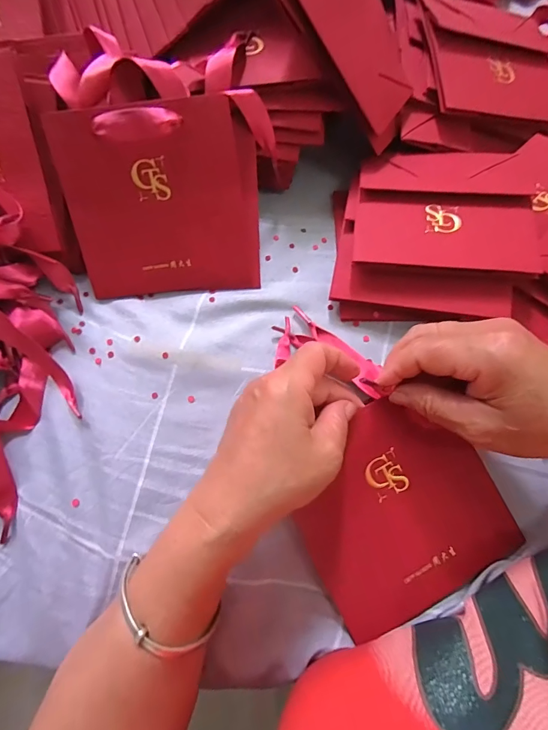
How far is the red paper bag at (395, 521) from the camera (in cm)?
25.5
